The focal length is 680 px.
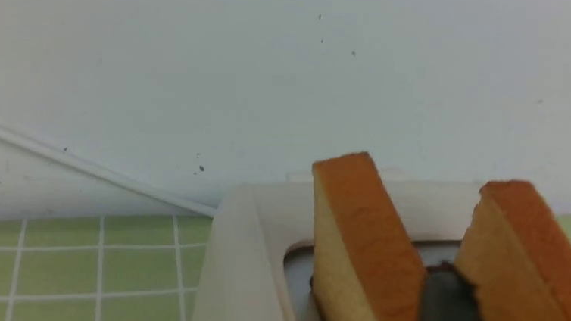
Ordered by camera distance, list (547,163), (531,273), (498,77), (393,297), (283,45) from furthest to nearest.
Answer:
(547,163) > (498,77) > (283,45) > (531,273) > (393,297)

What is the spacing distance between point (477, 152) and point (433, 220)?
26.6cm

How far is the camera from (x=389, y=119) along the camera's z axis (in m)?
0.484

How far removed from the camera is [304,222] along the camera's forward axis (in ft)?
0.855

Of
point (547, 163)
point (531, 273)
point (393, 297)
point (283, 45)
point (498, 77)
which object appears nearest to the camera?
point (393, 297)

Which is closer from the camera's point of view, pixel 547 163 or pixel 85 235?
pixel 85 235

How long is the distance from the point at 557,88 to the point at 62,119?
0.347 metres

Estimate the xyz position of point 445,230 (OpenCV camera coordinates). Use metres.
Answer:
(0.063, 0.028, 0.270)

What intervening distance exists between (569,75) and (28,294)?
0.394 meters

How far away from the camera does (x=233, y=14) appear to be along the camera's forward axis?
0.409m

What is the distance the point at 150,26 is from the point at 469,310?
1.107 ft

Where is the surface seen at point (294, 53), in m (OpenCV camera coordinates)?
(0.006, -0.068, 0.434)

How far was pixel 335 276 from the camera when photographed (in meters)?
0.198

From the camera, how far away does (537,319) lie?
18.5 centimetres

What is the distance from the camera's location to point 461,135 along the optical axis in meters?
0.508

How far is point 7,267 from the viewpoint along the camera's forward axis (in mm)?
431

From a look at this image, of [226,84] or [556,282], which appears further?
[226,84]

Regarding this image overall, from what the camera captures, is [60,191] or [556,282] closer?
[556,282]

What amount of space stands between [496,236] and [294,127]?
10.91 inches

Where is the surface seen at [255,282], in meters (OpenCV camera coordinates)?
(-0.010, 0.041, 0.231)

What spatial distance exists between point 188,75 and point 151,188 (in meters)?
0.095

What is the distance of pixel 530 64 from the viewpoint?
1.573 ft

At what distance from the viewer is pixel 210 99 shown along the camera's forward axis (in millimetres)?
444
